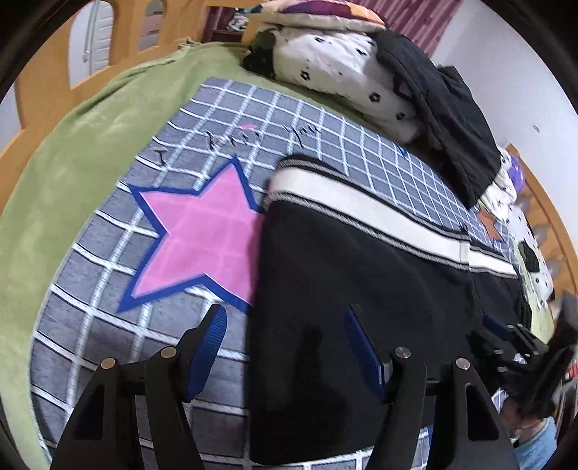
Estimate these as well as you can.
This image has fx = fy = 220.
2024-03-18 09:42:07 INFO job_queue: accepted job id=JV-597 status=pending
Q1. Is it the case that the pink star near x=202, y=239 lies farther from the camera than the spot at pixel x=337, y=325? Write 1 for yes and 0 for no.
A1. 1

Q2. Tell me how far into the scene the black garment near x=452, y=119 sits, measured from the camera. (in cm) A rough figure will do. Digits only.
A2. 33

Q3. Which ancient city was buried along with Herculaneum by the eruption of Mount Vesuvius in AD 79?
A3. Pompeii

Q4. Depth ordering question: the spot at pixel x=457, y=287 in front of the grey checked blanket near x=108, y=271 relative to the camera? Write 1 for yes and 0 for no.
A4. 0

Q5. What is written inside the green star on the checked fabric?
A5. The star is pink rather than green, and no writing is visible inside it.

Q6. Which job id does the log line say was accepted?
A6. JV-597

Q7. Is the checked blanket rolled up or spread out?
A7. spread out

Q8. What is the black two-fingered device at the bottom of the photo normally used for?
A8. gripping and picking things up

